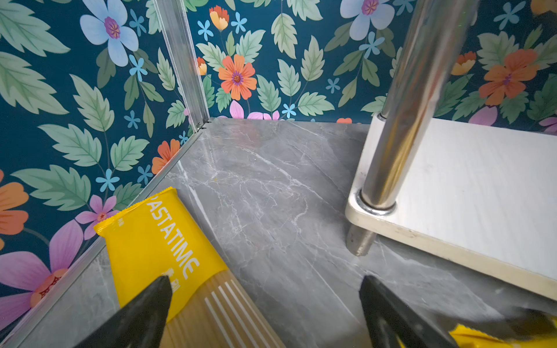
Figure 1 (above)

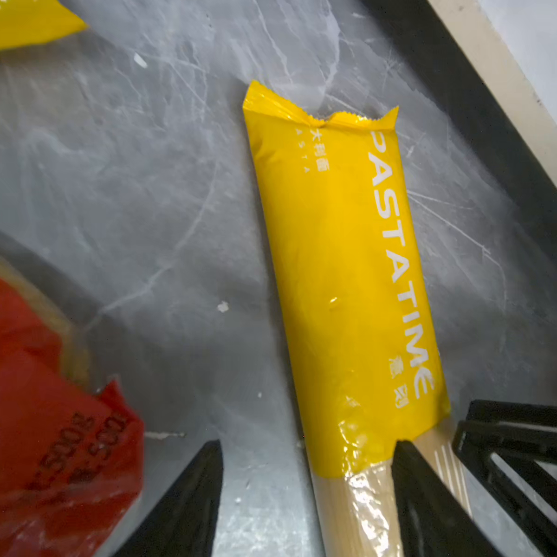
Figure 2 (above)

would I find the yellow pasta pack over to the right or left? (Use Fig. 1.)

left

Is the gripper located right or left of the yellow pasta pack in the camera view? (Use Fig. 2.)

left

